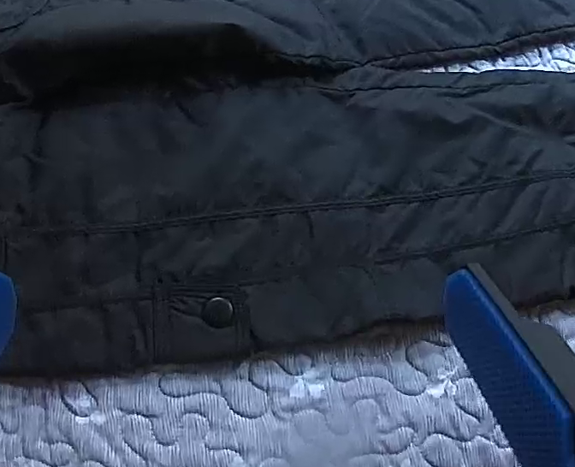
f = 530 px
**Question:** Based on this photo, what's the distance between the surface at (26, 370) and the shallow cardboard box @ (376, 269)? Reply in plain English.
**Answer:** This photo doesn't show any shallow cardboard box.

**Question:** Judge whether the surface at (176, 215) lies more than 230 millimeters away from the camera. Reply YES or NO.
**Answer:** YES

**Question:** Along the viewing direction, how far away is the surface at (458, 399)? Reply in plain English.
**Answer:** Measured from the camera, the surface at (458, 399) is 317 millimeters away.

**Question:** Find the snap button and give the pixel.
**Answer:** (221, 311)

